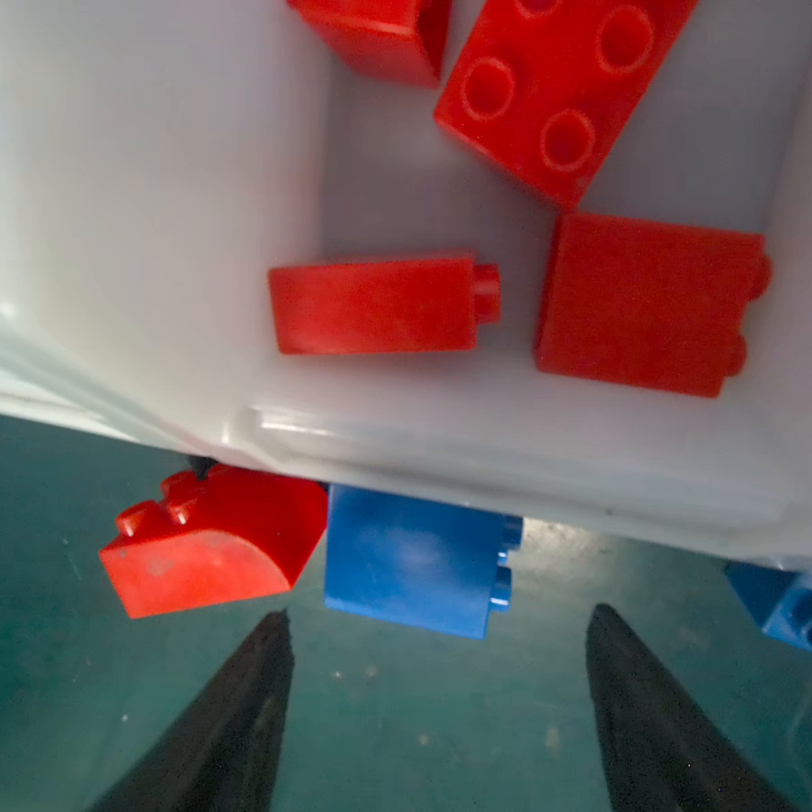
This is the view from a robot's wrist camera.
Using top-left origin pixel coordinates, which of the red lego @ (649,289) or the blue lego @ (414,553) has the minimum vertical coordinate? The red lego.
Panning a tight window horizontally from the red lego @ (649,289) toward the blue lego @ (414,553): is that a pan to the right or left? Left.
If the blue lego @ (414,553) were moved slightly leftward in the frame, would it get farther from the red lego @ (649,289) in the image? Yes.
